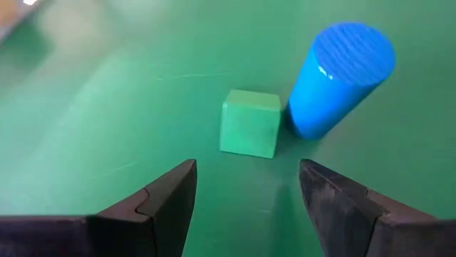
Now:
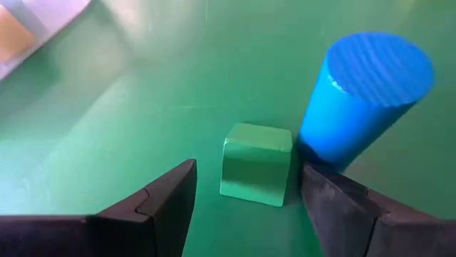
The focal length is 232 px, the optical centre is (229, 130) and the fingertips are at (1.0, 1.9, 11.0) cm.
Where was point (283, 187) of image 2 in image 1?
[274, 143]
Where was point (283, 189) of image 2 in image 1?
[274, 144]
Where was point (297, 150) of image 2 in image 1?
[285, 116]
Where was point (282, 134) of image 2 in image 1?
[272, 99]
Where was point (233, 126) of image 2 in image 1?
[229, 91]
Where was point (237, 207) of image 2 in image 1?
[234, 161]
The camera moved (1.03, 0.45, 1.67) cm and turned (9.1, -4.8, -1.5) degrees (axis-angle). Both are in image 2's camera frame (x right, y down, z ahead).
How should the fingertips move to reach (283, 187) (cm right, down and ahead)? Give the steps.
Same point in image 1: (274, 143)
Lens distortion: small
Without the rotation = (274, 143) rotated by (-9.1, 4.8, 1.5) degrees = (295, 183)
Parallax in x = 295 − 283 = 12 px
Pixels from centre = 295 − 229 = 66 px
Depth = (focal length × move right − pixels from centre × move ahead) ÷ parallax = (232 × 1.03 − 66 × 1.67) ÷ 12 = (238.96 − 110.22) ÷ 12 = 128.74 ÷ 12 = 10.7 cm
Right of the camera = (x − centre x) × depth ÷ focal length = (283 − 229) × 10.7 ÷ 232 = 2.5 cm
Down from the camera = (y − centre y) × depth ÷ focal length = (187 − 130) × 10.7 ÷ 232 = 2.6 cm
From the fingertips = (right, down, depth) − fingertips = (2.5, 2.6, 10.7) − (1.0, 1.9, 11.0) = (1.5, 0.7, -0.3) cm
Would closing now pinch that exact spot? yes
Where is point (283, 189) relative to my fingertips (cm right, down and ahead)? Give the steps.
Same point in image 1: (274, 144)
Lens distortion: small
Without the rotation = (274, 144) rotated by (-9.1, 4.8, 1.5) degrees = (295, 184)
Parallax in x = 295 − 283 = 12 px
Pixels from centre = 295 − 229 = 66 px
Depth = (focal length × move right − pixels from centre × move ahead) ÷ parallax = (232 × 1.03 − 66 × 1.67) ÷ 12 = (238.96 − 110.22) ÷ 12 = 128.74 ÷ 12 = 10.7 cm
Right of the camera = (x − centre x) × depth ÷ focal length = (283 − 229) × 10.7 ÷ 232 = 2.5 cm
Down from the camera = (y − centre y) × depth ÷ focal length = (189 − 130) × 10.7 ÷ 232 = 2.7 cm
From the fingertips = (right, down, depth) − fingertips = (2.5, 2.7, 10.7) − (1.0, 1.9, 11.0) = (1.5, 0.8, -0.3) cm
Would closing now pinch that exact spot? yes
